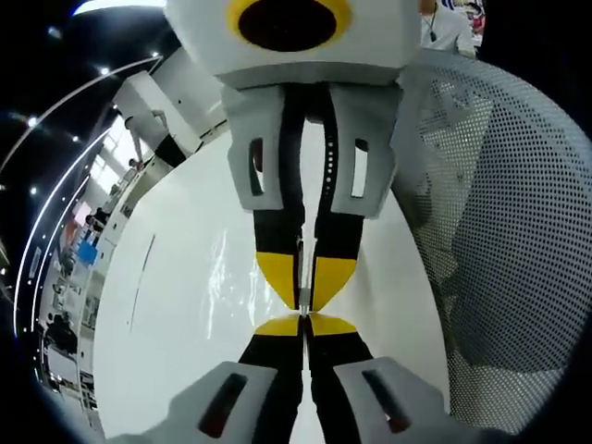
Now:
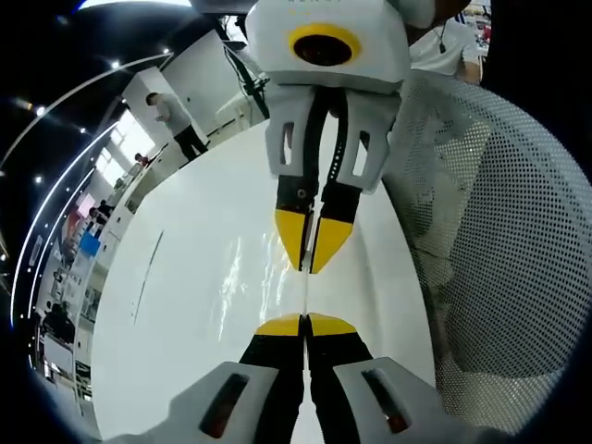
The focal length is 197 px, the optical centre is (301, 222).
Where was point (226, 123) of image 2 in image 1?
[218, 124]
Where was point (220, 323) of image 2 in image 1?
[211, 326]
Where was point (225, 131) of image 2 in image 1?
[217, 132]
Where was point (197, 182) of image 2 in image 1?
[187, 182]
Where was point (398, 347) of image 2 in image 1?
[401, 345]
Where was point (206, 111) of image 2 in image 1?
[198, 112]
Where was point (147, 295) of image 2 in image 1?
[141, 300]
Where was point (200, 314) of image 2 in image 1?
[191, 318]
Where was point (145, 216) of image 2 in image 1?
[138, 222]
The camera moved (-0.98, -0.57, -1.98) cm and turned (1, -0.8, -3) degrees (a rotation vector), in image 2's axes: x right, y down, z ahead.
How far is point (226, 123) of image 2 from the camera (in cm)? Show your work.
Match in image 1: (218, 124)
Lens distortion: too large to triangulate
Depth by eye ~ 414.5 cm
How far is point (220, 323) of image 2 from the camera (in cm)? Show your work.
Match in image 1: (211, 326)
Lens distortion: too large to triangulate
Depth by eye ~ 23.1 cm
